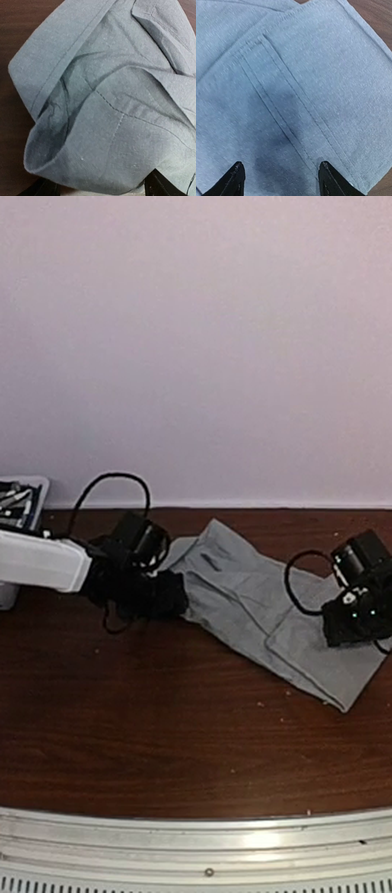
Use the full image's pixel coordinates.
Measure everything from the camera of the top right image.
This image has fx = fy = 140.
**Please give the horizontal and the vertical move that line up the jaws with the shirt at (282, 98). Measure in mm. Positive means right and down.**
[+1, -33]

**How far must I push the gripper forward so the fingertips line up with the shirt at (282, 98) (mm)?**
49

